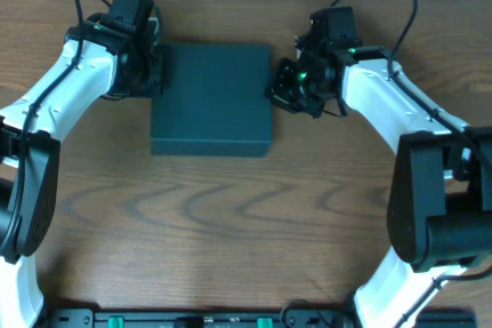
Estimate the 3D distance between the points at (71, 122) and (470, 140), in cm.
40.1
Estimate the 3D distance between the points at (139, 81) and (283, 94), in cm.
22.8
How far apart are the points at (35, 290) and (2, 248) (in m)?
0.188
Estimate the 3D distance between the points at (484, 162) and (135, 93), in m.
0.493
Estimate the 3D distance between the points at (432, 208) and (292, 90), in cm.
37.1
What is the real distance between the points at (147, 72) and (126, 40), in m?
0.161
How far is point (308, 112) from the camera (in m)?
0.840
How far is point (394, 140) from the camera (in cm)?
55.1
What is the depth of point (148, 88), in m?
0.812
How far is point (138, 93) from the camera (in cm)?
81.5
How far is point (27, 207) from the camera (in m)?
0.478
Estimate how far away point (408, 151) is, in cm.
47.8
